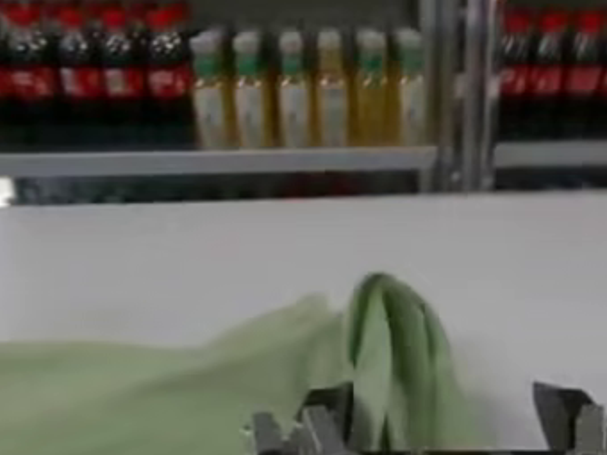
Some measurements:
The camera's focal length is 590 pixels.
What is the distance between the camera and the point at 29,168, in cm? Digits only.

111.6

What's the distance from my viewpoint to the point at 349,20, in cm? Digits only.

137.5

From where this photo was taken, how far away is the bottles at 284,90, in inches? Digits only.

42.4

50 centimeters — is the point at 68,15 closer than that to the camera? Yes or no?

no

